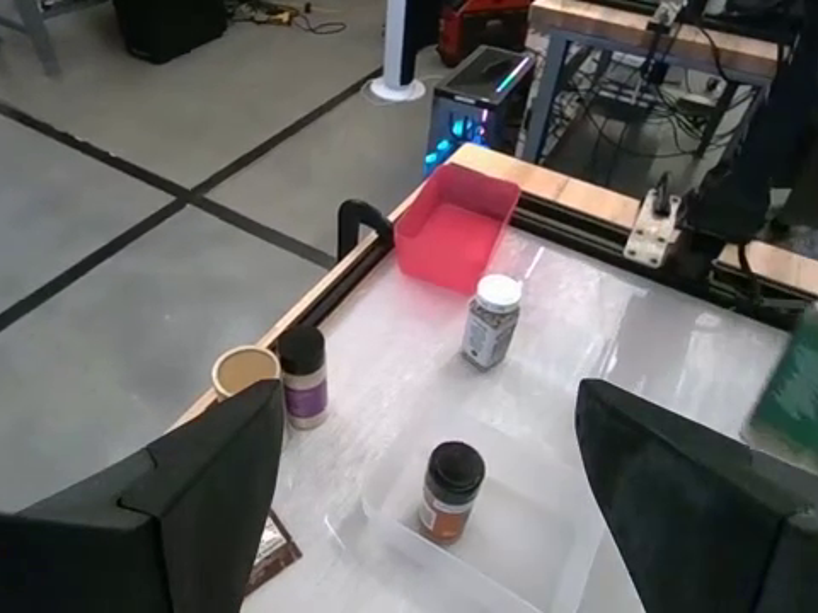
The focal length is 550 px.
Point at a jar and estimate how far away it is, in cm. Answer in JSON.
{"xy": [493, 307], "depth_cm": 56.8}
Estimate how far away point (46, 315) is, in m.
1.792
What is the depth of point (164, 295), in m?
1.880
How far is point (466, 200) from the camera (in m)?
0.835
